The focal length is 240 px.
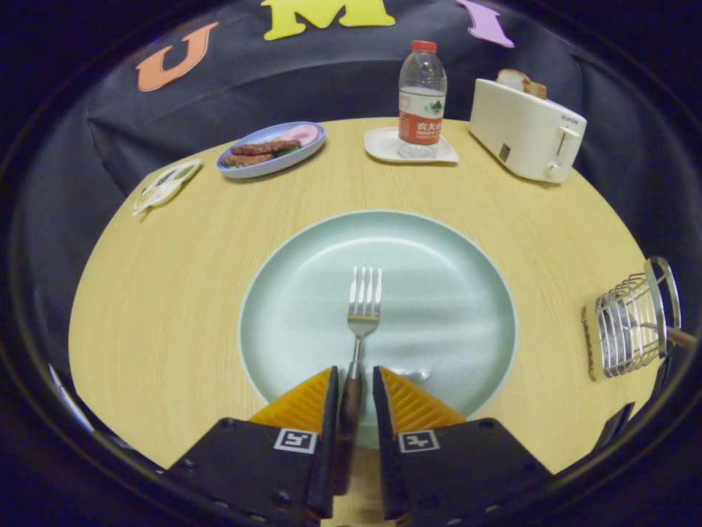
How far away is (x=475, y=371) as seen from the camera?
133 millimetres

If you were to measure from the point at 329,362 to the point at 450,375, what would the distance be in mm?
87

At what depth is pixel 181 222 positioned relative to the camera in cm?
29.1

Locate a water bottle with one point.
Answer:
[421, 98]

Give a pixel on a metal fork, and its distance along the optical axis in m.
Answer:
[364,312], 0.173 m

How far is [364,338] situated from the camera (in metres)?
0.163

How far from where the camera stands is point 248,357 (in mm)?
140

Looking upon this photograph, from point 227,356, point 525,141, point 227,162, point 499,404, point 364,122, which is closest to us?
point 499,404

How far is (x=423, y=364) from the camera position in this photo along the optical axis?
14.6 centimetres

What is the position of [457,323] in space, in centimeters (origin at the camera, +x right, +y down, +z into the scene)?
(8.0, 5.2, 16.0)

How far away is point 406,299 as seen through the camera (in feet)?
0.584

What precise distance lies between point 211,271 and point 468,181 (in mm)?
342

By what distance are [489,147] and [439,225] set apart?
0.279 metres

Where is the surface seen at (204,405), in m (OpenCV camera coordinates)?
(-0.132, 0.142, 0.137)

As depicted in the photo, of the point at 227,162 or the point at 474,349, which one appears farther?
the point at 227,162

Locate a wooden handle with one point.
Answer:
[681,337]

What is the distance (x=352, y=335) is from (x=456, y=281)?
0.097 m

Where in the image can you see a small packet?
[165, 184]

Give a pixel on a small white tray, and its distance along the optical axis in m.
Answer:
[391, 145], 0.341 m

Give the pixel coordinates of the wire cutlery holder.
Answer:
(631, 326)

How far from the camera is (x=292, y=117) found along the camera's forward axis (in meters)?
0.507

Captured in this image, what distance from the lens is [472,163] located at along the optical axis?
30.3 cm

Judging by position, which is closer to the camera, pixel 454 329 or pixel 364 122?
pixel 454 329
